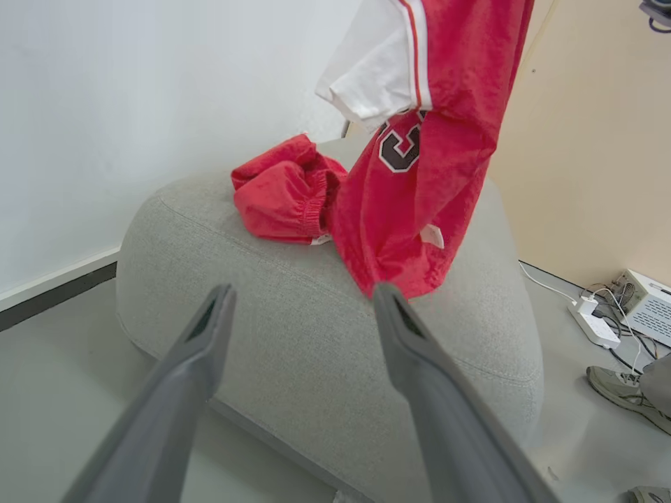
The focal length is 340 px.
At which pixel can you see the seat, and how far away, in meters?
[303,364], 0.372 meters

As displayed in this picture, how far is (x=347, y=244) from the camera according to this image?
1.266 ft

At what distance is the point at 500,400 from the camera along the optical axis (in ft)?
1.15

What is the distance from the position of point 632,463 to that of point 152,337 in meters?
1.02

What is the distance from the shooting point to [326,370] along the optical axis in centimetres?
36.5

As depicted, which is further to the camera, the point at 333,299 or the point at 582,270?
the point at 582,270

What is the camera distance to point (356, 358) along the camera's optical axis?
357mm

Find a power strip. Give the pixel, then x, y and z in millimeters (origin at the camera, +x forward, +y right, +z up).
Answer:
(593, 324), at (1230, 887, -253)

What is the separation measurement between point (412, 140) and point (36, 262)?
2.069 feet

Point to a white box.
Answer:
(667, 317)

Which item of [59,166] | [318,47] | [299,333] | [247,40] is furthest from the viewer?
[318,47]

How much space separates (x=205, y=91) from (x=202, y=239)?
0.50m

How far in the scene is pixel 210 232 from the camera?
0.40m

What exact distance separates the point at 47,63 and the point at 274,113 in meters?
0.67

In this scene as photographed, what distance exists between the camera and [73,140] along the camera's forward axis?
506 millimetres

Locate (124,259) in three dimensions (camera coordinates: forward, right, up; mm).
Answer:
(430, -285, -10)

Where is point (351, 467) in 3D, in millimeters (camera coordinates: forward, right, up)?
(400, 20, -262)

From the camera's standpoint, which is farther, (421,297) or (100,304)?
(100,304)

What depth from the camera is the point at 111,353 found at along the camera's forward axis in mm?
552

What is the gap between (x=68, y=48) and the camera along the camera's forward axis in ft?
1.46
